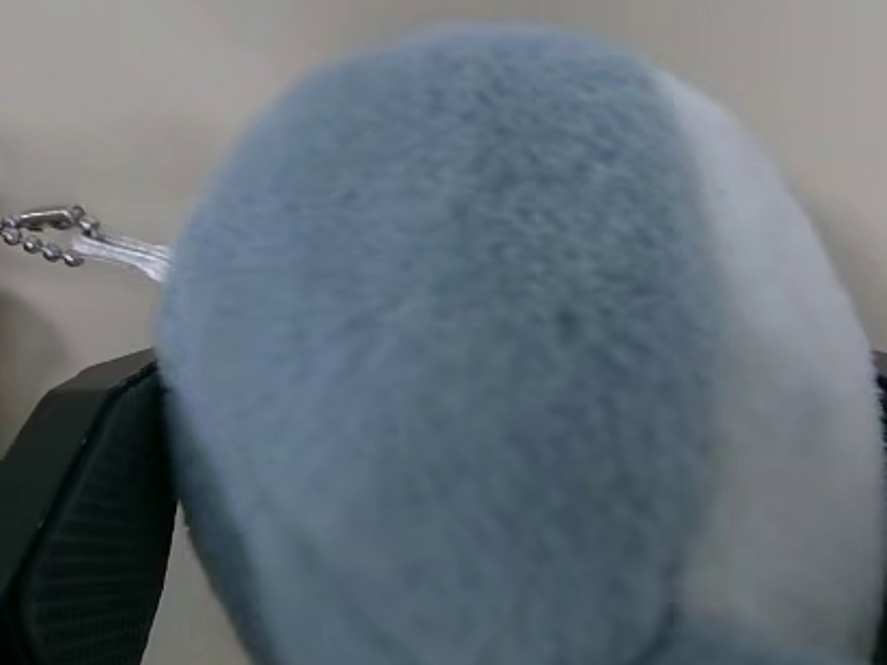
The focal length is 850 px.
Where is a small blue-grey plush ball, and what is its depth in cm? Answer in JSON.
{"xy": [509, 403], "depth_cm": 6.3}
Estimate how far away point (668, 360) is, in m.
0.063
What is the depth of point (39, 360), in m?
0.132
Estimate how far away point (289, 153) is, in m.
0.082
